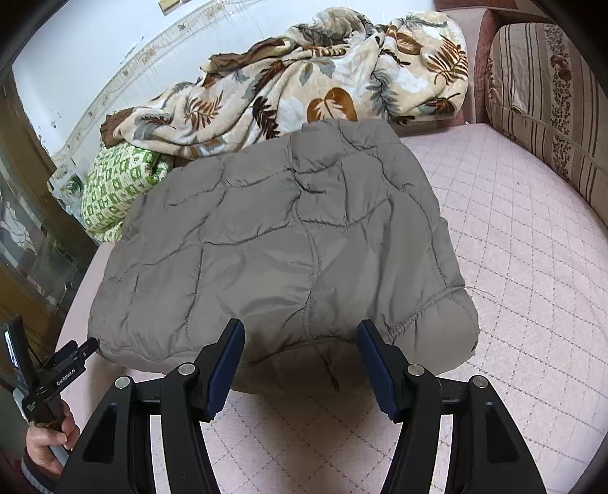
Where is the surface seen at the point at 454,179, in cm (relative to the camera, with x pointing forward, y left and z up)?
(28.3, -23.4, 12.6)

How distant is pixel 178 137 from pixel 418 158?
1.756 ft

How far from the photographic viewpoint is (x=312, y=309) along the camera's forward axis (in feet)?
0.52

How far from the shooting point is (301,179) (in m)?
0.24

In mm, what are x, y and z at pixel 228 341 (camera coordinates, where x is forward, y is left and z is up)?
(94, 31, -34)

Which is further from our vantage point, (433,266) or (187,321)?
(187,321)

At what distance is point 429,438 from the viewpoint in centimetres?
4.2

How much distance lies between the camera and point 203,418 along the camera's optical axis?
60 millimetres

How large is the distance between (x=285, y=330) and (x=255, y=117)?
489 millimetres

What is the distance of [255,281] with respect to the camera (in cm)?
16.7

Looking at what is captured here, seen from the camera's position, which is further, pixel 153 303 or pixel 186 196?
pixel 186 196

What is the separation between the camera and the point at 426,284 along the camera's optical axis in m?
0.13

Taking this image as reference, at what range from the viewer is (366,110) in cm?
37.8

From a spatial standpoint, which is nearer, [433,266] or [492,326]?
[433,266]

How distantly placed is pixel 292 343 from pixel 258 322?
2.7 cm

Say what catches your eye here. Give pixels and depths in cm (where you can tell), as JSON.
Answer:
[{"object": "jacket", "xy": [285, 243], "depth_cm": 18.2}, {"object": "leaf-patterned blanket", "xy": [311, 87], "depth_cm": 40.0}, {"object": "striped cushion", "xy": [550, 98]}]

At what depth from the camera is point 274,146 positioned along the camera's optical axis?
272 mm

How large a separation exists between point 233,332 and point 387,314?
3.55 inches
